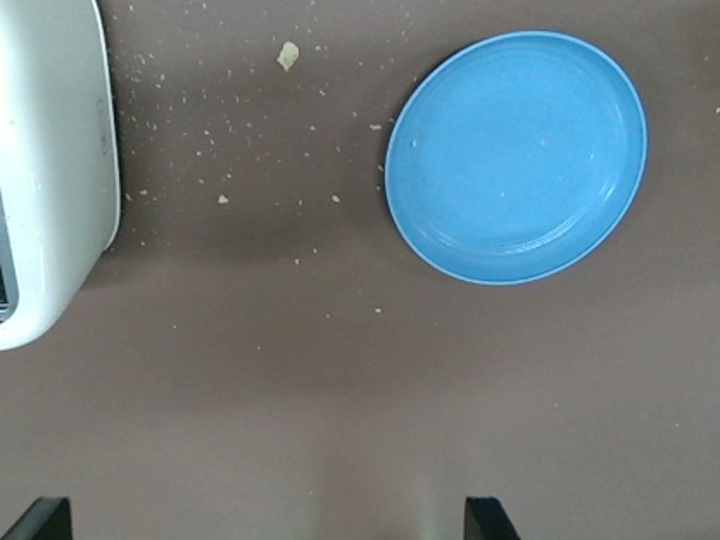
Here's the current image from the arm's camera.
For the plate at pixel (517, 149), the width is 20 cm.
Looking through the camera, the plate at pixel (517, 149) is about 51 cm away.
